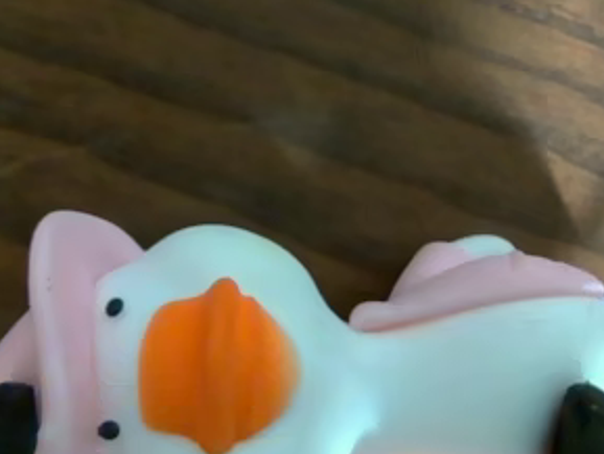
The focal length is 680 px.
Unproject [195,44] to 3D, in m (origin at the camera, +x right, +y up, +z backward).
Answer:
(-0.017, 0.030, -0.108)

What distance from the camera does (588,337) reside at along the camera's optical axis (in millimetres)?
100

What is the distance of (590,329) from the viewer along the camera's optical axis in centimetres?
10.1

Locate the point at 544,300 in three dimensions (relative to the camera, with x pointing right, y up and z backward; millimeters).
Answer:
(36, -11, -103)

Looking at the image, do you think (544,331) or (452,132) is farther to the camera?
(452,132)

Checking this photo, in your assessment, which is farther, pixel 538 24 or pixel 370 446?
pixel 538 24

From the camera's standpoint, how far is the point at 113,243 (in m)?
0.101

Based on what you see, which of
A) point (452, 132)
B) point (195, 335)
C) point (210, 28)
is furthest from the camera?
point (452, 132)

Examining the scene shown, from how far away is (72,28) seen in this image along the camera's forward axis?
10.1 centimetres

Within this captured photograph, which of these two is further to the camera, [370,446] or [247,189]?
[247,189]

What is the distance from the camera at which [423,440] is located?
0.092 meters

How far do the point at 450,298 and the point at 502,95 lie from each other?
44 mm

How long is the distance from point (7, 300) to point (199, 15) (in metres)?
0.055

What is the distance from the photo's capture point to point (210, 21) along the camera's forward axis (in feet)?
0.354

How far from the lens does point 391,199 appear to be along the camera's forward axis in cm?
12.8

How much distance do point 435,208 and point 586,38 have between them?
0.150ft

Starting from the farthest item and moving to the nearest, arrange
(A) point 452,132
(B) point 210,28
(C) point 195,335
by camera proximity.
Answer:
1. (A) point 452,132
2. (B) point 210,28
3. (C) point 195,335

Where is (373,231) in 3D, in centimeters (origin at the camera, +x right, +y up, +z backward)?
(1.3, -0.1, -12.8)

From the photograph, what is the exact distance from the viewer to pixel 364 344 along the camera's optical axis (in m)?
0.094

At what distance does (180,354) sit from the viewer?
84 mm

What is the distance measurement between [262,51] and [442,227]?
0.050 meters

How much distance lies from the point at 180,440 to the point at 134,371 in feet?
0.033

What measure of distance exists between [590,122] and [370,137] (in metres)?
0.050
